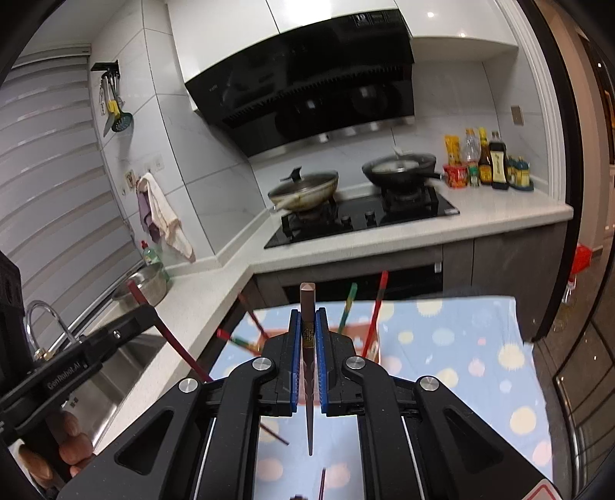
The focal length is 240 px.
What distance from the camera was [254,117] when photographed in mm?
961

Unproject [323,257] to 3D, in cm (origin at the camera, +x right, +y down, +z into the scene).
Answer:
(4.7, -0.5, 78.5)

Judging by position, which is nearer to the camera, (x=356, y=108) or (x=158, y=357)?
(x=158, y=357)

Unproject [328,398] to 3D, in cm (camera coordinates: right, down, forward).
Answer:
(0.6, 4.3, 6.5)

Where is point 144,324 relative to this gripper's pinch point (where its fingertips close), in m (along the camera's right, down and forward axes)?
(-0.118, 0.010, 0.006)

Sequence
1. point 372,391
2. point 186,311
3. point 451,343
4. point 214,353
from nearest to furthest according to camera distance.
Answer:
point 372,391 < point 451,343 < point 214,353 < point 186,311

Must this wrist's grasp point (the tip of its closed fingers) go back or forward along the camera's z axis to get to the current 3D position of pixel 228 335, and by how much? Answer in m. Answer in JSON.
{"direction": "forward", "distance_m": 0.157}

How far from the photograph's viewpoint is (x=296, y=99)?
874mm

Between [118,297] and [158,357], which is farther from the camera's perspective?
[118,297]

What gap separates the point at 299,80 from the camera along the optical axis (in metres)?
0.723

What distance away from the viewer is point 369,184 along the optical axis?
1194mm

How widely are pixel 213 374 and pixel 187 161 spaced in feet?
2.466

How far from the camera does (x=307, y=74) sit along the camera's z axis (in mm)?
701

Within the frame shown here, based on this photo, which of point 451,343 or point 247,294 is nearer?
point 451,343

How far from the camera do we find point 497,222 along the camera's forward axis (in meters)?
0.592

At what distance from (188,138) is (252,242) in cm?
54.9

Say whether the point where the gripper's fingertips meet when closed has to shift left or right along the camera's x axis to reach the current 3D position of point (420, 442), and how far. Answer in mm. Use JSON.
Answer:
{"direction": "right", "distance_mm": 32}

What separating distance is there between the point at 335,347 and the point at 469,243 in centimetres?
78.1

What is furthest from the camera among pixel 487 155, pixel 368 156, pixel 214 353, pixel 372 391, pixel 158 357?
pixel 368 156

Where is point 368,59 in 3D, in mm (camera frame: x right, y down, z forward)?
(218, -729, 623)

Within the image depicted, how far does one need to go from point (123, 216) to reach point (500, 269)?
65.27 inches

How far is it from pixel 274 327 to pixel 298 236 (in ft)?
1.463

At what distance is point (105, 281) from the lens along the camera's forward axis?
0.767m

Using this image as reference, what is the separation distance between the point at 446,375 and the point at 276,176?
123.9 cm

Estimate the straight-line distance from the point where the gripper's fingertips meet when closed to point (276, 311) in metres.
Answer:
0.522

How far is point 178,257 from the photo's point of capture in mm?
934

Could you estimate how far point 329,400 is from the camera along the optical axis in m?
0.064
